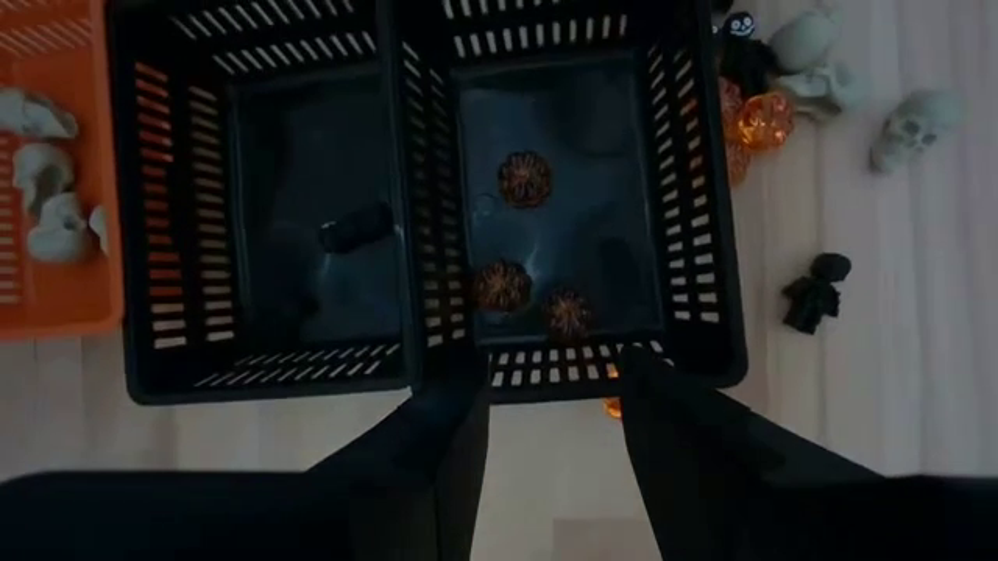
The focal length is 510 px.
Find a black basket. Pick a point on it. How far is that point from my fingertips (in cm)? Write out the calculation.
Where the fingertips would meet: pixel (552, 370), depth ~ 10.9 cm
Black basket: pixel (573, 80), depth ~ 22.6 cm
Ahead = object depth - fingertip depth = 22.6 - 10.9 = 11.7 cm
Right of the fingertips ~ 2.1 cm
Down from the fingertips ~ -10.9 cm
Distance = sqrt(ahead**2 + right**2 + down**2) = sqrt(11.7**2 + 2.1**2 + (-10.9)**2) = 16.1 cm
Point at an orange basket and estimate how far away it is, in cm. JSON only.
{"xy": [60, 298], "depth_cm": 24.8}
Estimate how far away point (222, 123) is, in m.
0.238
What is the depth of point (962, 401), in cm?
20.9
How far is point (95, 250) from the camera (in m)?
0.245
